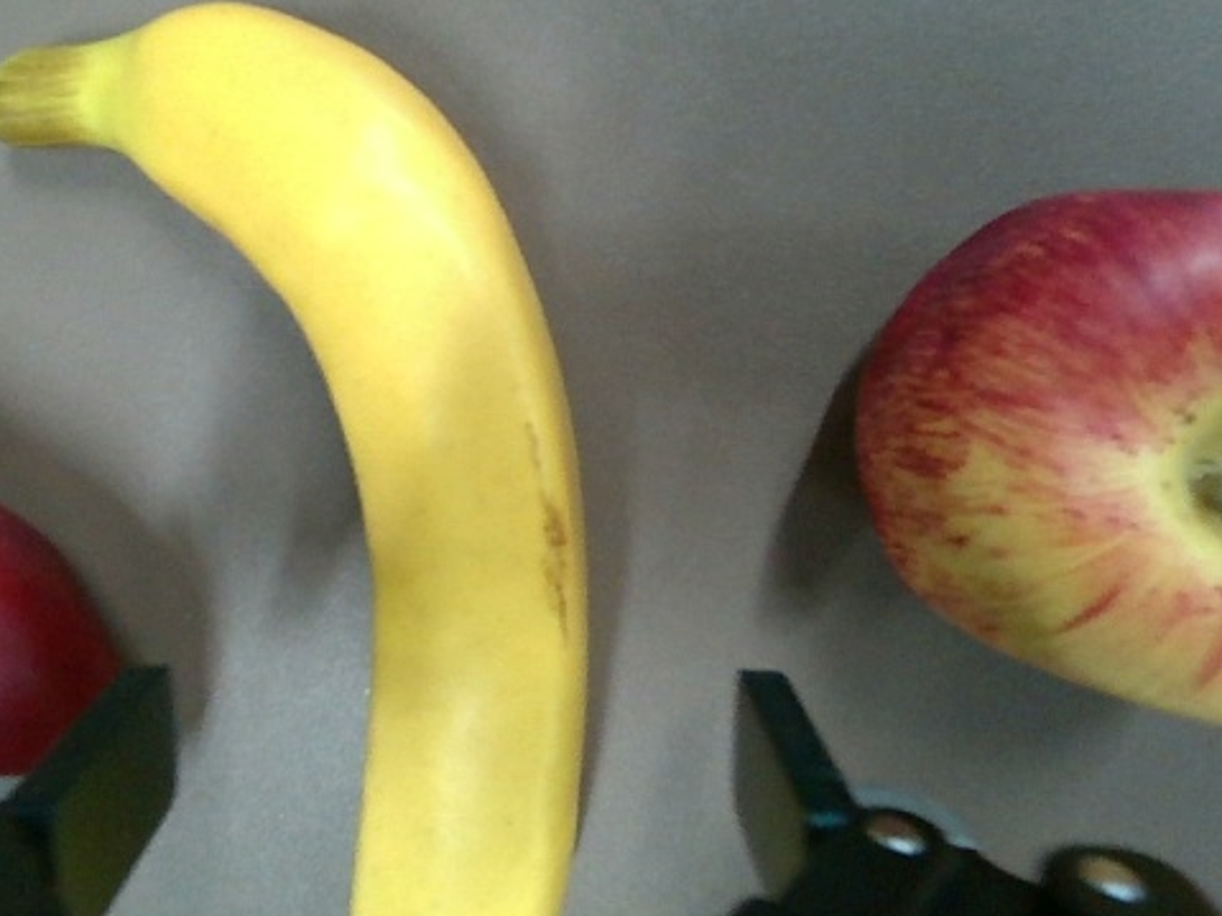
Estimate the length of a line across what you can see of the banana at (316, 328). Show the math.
Physical size ≈ 15.4 cm
Endpoints: (176, 10), (564, 890)
Size in pixels = √((564 - 176)² + (890 - 10)²) = 962 px
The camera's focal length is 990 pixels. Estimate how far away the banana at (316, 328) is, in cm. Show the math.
Depth = focal length × physical size / size in pixels = 990 × 15.4 / 962 = 15.8 cm
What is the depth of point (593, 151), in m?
0.177
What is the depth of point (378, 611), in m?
0.154
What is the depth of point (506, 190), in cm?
17.9
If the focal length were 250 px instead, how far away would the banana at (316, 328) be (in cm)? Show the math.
Depth = focal length × physical size / size in pixels = 250 × 15.4 / 962 = 4.0 cm
